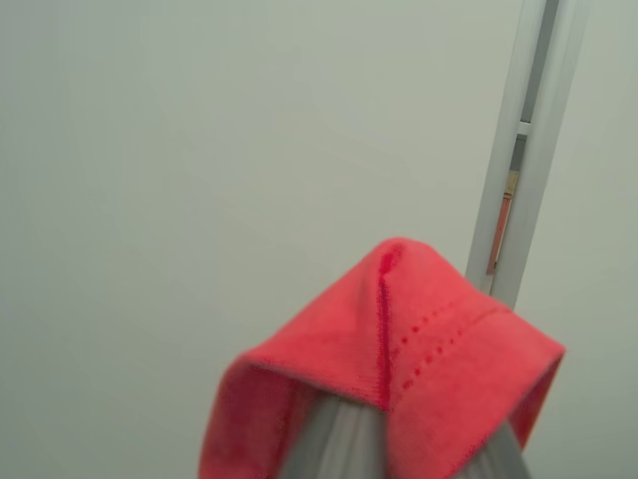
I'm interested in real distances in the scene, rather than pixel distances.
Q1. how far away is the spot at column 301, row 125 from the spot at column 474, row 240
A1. Estimated: 27.5 centimetres.

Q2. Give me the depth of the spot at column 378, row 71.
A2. About 51.7 centimetres from the camera.

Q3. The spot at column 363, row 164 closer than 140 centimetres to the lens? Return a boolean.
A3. True

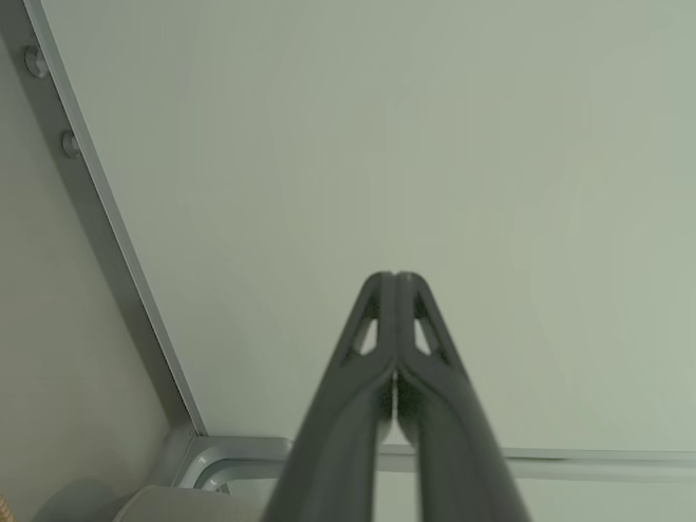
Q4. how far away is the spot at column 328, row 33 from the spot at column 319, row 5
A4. Estimated: 2.8 centimetres.

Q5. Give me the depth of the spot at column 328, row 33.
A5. About 53.9 centimetres from the camera.

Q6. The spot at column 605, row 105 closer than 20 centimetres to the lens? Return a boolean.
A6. False

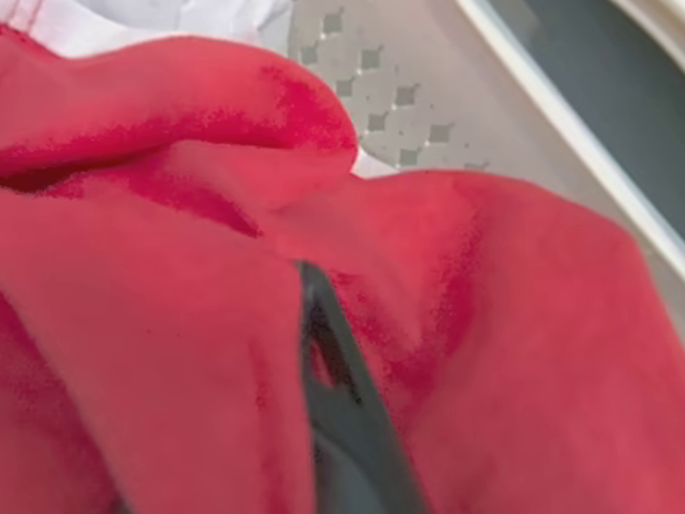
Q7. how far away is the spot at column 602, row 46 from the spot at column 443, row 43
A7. Estimated: 21.4 centimetres.

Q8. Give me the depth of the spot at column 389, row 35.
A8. About 18.5 centimetres from the camera.

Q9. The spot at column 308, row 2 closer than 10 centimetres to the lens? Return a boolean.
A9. False

